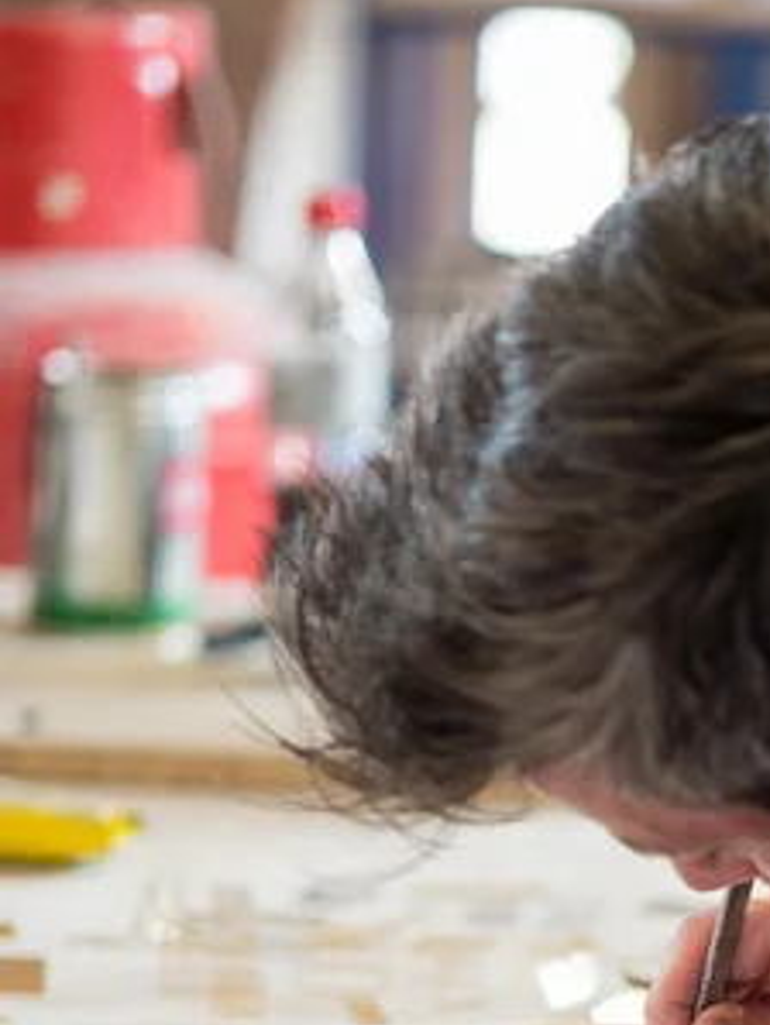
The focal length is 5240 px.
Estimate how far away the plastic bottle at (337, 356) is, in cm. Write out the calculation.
Opposite edges: (332, 189), (330, 473)
Real span ≈ 18.5 cm
Span in pixels = √((332 - 330)² + (473 - 189)²) = 284 px
Distance = focal length × real span / span in pixels = 5240 × 18.5 / 284 = 341.3 cm
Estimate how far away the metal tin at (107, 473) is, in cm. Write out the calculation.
Opposite edges: (125, 368), (116, 630)
Real span ≈ 15.1 cm
Span in pixels = √((125 - 116)² + (630 - 368)²) = 262 px
Distance = focal length × real span / span in pixels = 5240 × 15.1 / 262 = 302.0 cm
